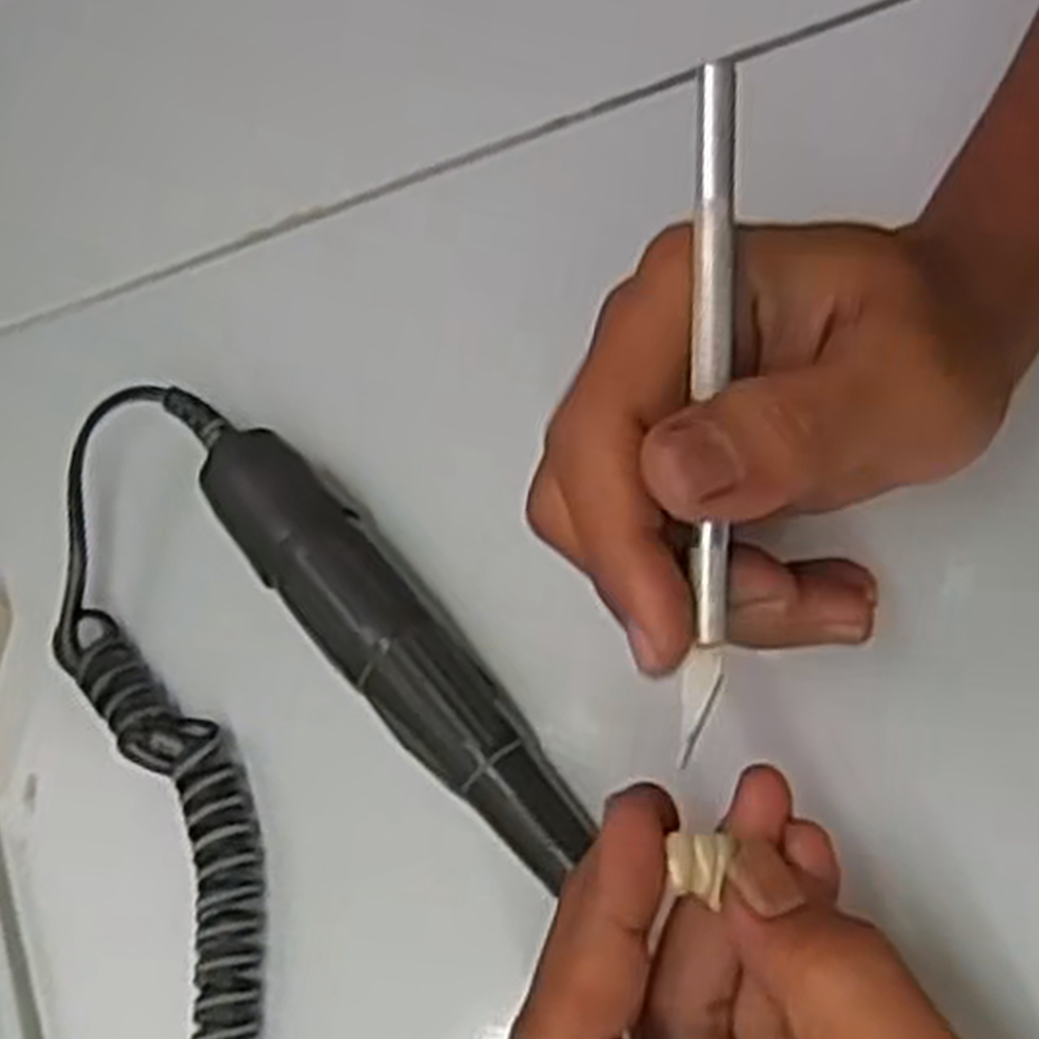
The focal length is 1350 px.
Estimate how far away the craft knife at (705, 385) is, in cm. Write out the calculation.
Edge pixels: (713, 60), (696, 749)
Actual span across the view: about 13.9 cm
Span in the image = sqrt((713 - 696)^2 + (749 - 60)^2) = 689 px
Depth = focal length * actual span / span in the image = 1350 * 13.9 / 689 = 27.2 cm
